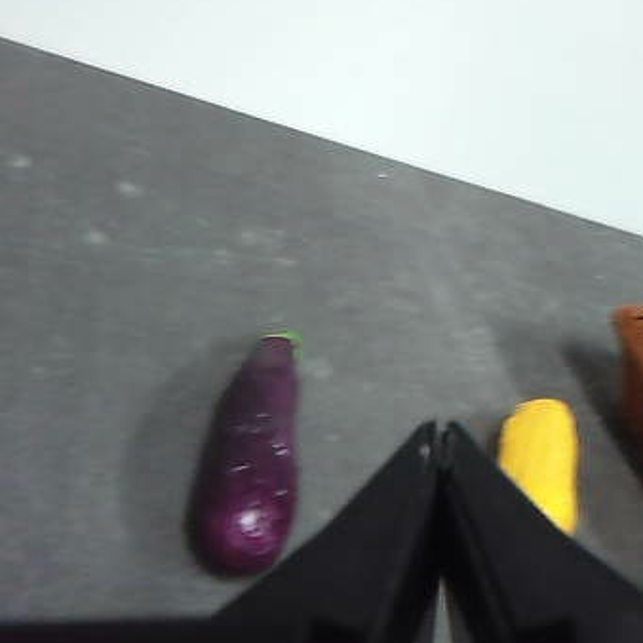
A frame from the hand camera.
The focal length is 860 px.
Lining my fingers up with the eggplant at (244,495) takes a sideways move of 7.4 centimeters left.
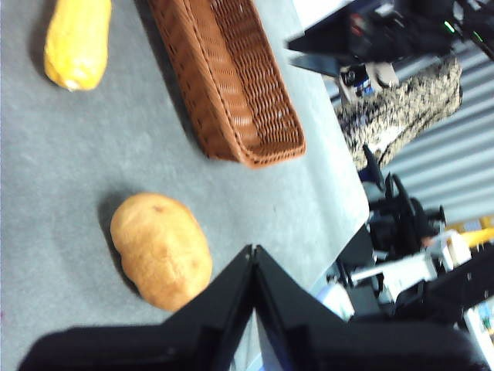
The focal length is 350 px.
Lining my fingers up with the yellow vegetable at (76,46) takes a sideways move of 12.5 centimeters left.
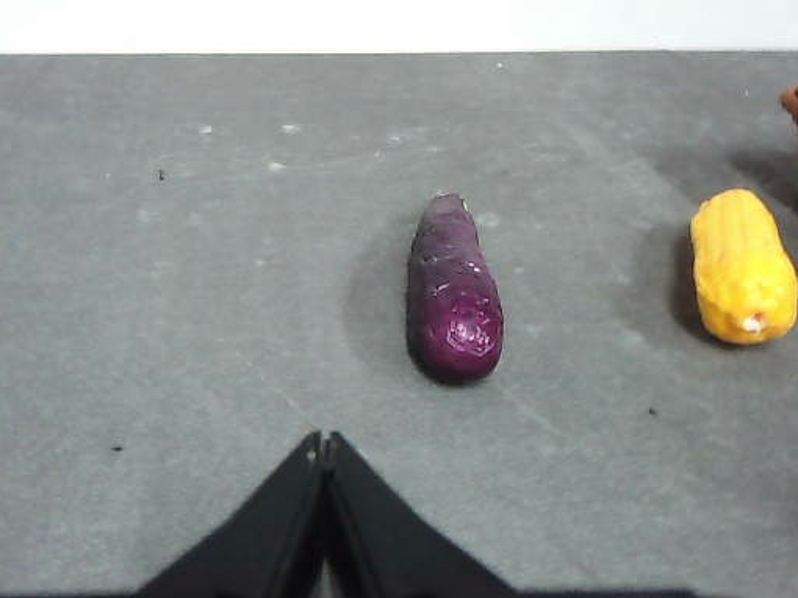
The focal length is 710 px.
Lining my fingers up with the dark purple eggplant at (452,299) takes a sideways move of 5.5 centimeters right.
